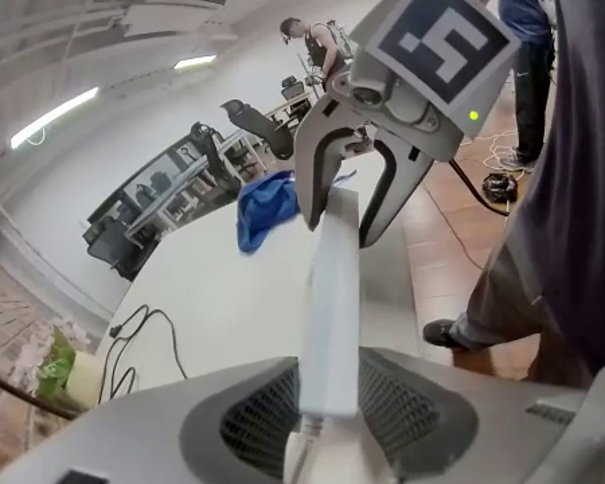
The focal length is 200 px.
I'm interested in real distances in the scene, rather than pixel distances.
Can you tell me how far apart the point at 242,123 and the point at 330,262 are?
2.163 meters

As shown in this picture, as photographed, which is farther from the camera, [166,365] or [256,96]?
[256,96]

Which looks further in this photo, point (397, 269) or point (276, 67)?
point (276, 67)

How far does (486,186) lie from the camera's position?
933mm

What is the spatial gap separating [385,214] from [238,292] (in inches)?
8.08

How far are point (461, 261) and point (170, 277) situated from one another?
118.9cm

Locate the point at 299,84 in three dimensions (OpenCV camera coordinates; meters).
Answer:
(-0.135, -3.080, 3.424)

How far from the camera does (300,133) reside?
5.80 inches

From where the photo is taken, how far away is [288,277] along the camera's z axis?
0.234 meters

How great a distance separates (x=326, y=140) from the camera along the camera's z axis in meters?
0.144

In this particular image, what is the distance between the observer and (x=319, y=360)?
3.93 inches

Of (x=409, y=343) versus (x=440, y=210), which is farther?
(x=440, y=210)

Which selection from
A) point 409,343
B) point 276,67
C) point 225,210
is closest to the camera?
point 409,343

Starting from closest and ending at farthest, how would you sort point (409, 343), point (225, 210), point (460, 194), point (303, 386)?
point (303, 386) → point (409, 343) → point (225, 210) → point (460, 194)

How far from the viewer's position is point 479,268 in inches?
30.37

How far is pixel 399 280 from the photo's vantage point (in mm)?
159

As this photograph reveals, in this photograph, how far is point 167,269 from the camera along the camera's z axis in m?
0.468

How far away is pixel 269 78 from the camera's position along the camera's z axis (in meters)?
3.918

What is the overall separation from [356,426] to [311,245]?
19.4cm

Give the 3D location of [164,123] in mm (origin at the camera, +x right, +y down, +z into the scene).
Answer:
(-2951, -2510, 3602)

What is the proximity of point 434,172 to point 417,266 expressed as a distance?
2.961 ft

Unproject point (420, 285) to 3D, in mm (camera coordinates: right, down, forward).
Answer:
(589, 219, 904)

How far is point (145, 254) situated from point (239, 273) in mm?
2645
